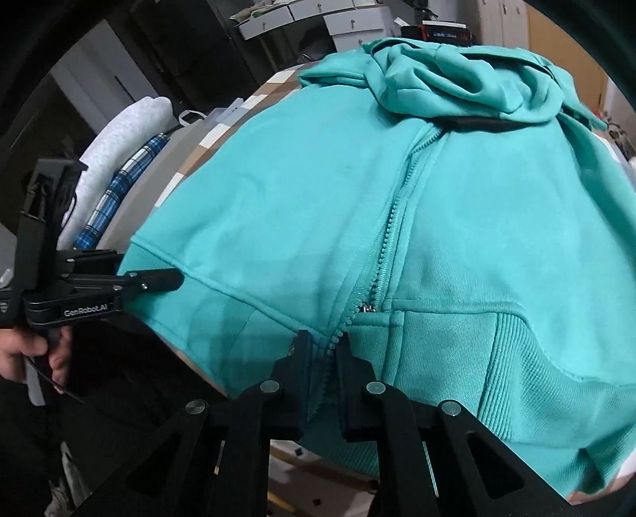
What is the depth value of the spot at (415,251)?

113 millimetres

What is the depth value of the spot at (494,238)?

109 millimetres

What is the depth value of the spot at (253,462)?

43 millimetres

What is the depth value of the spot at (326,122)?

177 millimetres

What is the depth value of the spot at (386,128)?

160 millimetres

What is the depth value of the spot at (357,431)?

61 millimetres

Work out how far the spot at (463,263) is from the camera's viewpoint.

107 millimetres

